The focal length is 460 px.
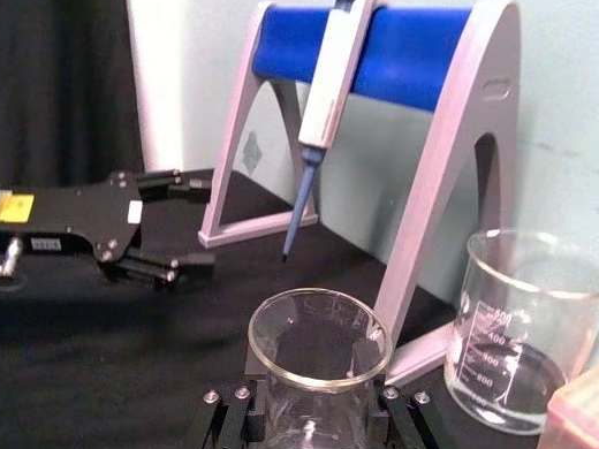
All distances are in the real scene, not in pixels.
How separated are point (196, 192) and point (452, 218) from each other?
244 mm

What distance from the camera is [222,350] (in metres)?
0.379

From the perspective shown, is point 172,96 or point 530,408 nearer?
point 530,408

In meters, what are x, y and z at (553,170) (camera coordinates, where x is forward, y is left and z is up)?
(0.349, -0.195, 0.041)

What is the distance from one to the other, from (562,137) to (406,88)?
0.126 meters

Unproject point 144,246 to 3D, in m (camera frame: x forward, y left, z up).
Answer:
(0.533, 0.183, -0.027)

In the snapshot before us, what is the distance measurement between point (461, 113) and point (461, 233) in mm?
184

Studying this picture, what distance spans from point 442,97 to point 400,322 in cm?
15.5

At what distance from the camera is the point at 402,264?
0.311 m

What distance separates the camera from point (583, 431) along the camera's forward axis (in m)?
0.269

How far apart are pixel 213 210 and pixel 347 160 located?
17.5 centimetres

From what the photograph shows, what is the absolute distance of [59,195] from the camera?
0.312 m

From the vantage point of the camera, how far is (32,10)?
0.786 metres

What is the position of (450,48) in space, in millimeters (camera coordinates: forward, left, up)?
(293, -99, 114)

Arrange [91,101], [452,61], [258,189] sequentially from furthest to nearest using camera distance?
[91,101]
[258,189]
[452,61]

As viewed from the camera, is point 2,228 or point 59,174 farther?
point 59,174

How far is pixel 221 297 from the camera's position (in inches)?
17.64

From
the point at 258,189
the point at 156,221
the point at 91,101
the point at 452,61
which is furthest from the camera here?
the point at 91,101

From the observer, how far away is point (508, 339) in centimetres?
29.4

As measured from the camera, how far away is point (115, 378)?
1.127 ft

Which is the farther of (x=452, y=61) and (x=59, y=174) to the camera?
(x=59, y=174)

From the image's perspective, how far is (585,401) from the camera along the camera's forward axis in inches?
11.00

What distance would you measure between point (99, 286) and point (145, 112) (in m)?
0.623
